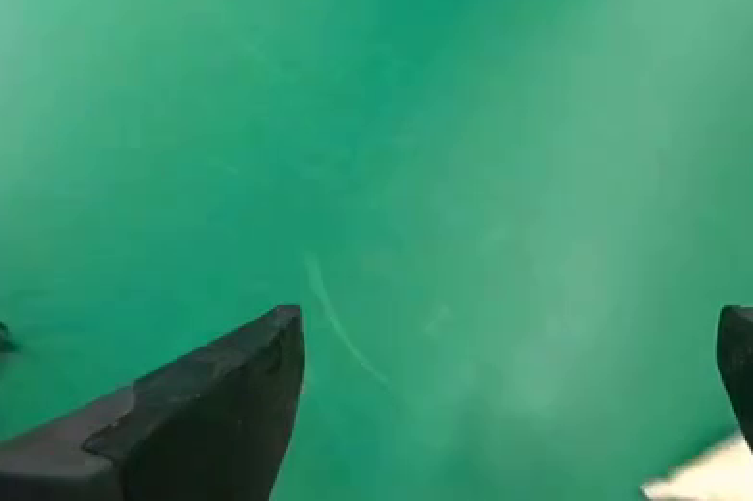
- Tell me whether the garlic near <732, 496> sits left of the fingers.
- No.
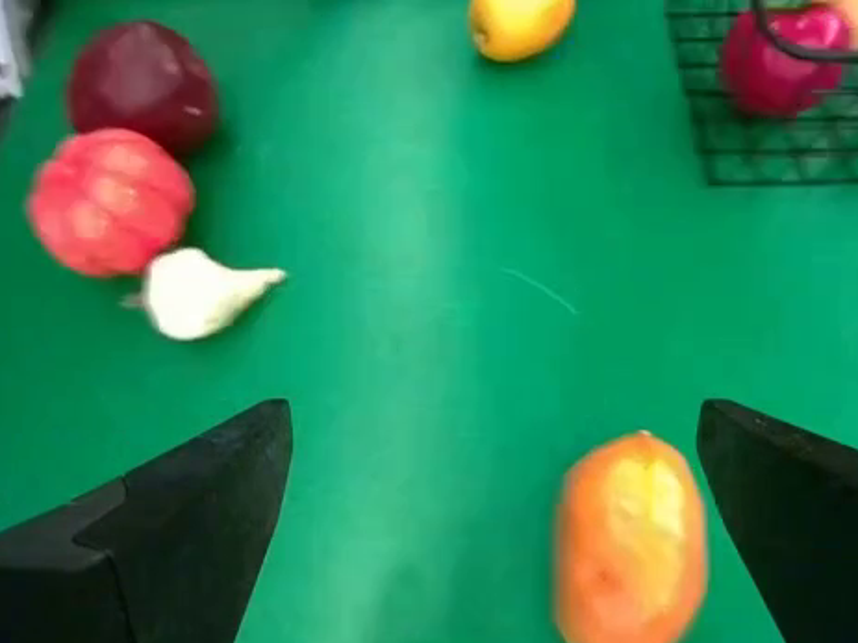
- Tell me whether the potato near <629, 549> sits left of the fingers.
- No.
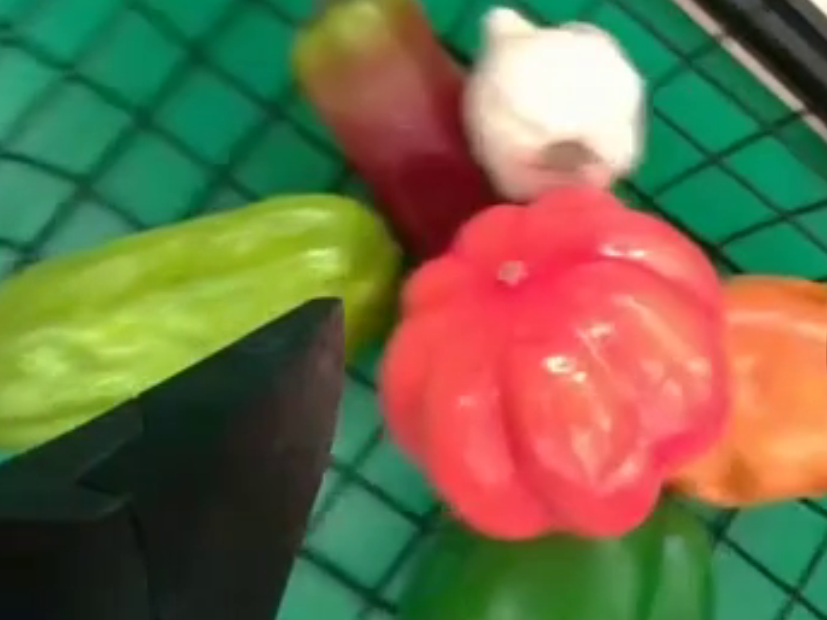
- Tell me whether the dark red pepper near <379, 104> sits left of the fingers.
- Yes.
